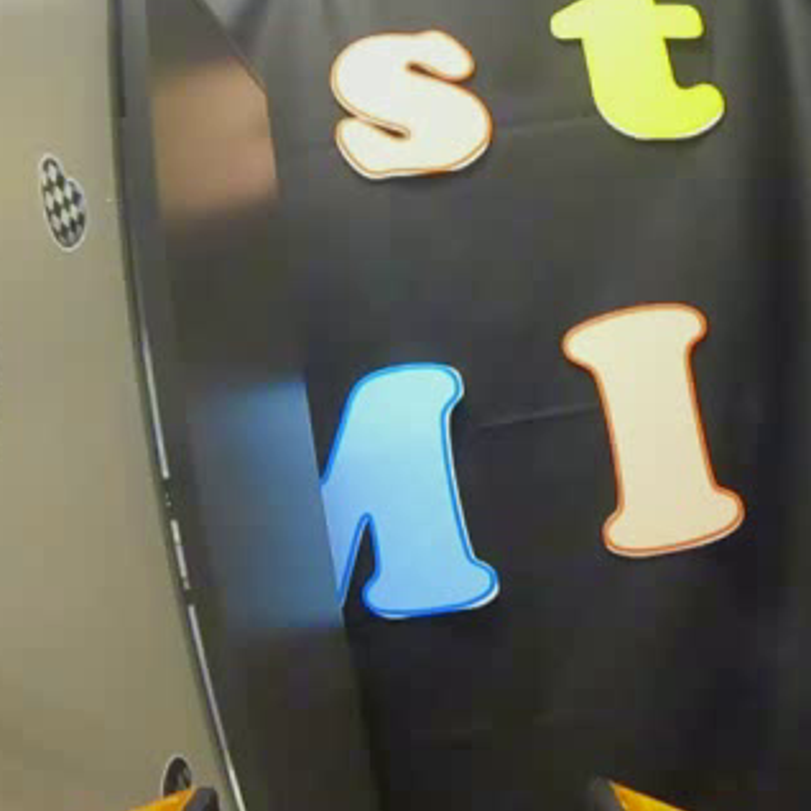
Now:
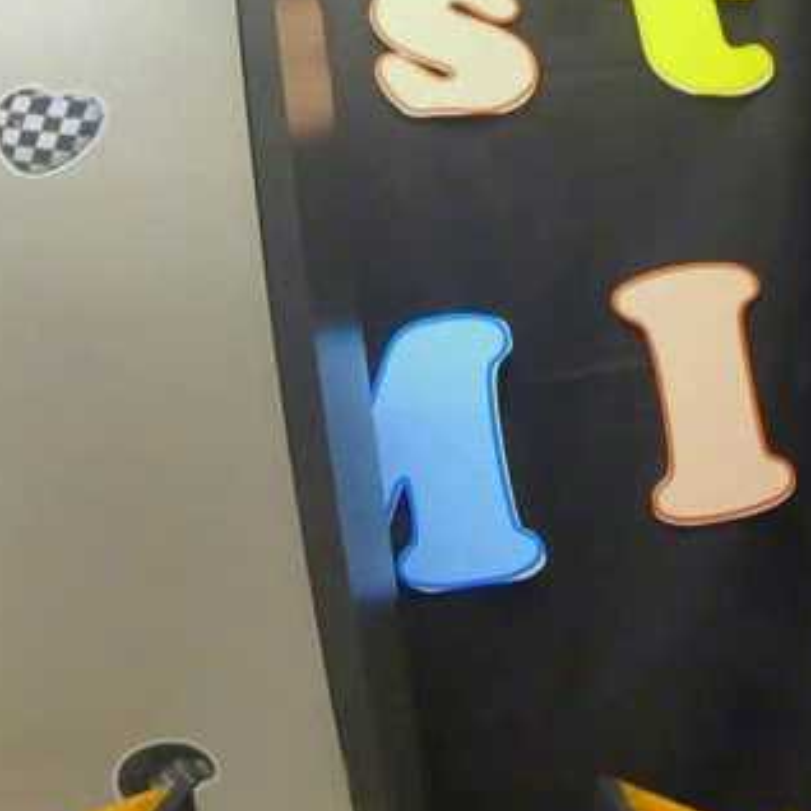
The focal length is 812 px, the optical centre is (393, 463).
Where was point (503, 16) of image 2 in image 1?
[458, 73]
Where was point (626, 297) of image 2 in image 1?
[576, 341]
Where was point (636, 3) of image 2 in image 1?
[587, 51]
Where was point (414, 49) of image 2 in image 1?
[372, 112]
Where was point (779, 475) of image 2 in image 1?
[727, 507]
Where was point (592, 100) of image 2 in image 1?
[544, 152]
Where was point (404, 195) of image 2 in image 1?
[361, 253]
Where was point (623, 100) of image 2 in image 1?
[574, 150]
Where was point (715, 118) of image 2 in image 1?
[664, 161]
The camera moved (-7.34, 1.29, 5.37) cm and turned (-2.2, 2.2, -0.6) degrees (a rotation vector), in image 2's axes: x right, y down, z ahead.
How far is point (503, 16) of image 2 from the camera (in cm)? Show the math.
Match in image 1: (458, 73)
Lens distortion: too large to triangulate
Depth ~ 74.8 cm
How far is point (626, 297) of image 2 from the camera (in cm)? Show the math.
Match in image 1: (576, 341)
Lens distortion: too large to triangulate
Depth ~ 76.2 cm
